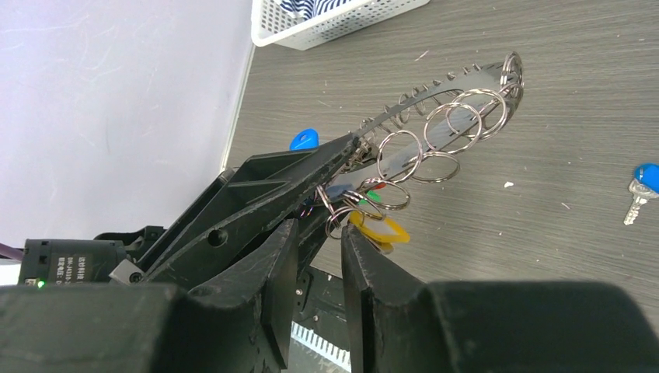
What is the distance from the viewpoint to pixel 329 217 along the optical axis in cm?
16.5

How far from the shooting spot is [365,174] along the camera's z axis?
16.1 cm

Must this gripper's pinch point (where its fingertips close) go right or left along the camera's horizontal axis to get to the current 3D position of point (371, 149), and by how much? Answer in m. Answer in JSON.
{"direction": "right", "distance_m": 0.026}

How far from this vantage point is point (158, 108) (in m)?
0.73

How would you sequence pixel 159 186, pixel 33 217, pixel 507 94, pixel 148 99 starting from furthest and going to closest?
pixel 159 186
pixel 148 99
pixel 33 217
pixel 507 94

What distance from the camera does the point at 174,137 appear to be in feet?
2.51

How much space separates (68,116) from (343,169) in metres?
0.66

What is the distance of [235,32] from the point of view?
0.83 metres

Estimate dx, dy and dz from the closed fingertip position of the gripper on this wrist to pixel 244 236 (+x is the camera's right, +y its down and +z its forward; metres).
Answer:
(-0.035, 0.004, 0.009)

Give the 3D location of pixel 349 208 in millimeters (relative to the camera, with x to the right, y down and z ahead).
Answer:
(12, 9, 163)

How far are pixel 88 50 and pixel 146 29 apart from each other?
120 mm

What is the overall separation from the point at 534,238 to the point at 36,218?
0.80 metres

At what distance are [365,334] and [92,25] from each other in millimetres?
762

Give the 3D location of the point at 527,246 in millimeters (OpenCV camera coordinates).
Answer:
(242, 67, 400)

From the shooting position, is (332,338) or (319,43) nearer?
(332,338)

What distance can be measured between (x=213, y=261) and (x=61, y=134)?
2.080 feet

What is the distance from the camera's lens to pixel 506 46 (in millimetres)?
451

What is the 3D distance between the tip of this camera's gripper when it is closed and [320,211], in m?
0.02

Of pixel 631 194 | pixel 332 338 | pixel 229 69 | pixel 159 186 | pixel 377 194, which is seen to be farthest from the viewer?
pixel 229 69

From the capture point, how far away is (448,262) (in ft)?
1.48

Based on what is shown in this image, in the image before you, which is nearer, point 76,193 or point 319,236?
point 319,236

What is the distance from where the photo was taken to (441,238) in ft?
1.52

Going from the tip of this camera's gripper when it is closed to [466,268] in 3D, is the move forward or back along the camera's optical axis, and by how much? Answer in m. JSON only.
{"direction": "forward", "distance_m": 0.287}

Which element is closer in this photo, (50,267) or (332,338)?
(50,267)

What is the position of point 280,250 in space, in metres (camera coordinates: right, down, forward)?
(-0.014, 0.019, 0.108)

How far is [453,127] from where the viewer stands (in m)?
0.13

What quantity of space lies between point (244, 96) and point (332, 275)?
0.47 m
